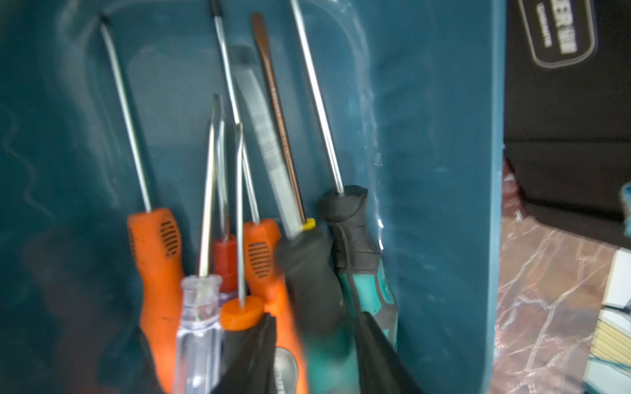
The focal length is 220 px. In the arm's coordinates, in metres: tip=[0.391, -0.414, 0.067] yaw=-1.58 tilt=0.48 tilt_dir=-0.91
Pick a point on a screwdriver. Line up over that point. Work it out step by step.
Screwdriver: pixel (152, 226)
Going straight down, the gripper lands at: (308, 308)
Error right in the image ≈ -0.061 m
Error up in the image ≈ 0.039 m
Image right, in the arm's axes = (cos(yaw), sin(yaw)) = (cos(-1.58), sin(-1.58)) = (-0.009, -1.000)
Image up, in the arm's axes = (-sin(yaw), cos(yaw)) = (1.000, -0.009)
Move = error right × image right + error up × image up = -0.061 × (-0.009, -1.000) + 0.039 × (1.000, -0.009) = (0.040, 0.061) m
Target = tip + move = (0.391, -0.414) + (0.040, 0.061) = (0.431, -0.353) m
Length of the move = √(0.040² + 0.061²) = 0.073 m
Lined up already (within 0.02 m)? 0.073 ≥ 0.02, so no
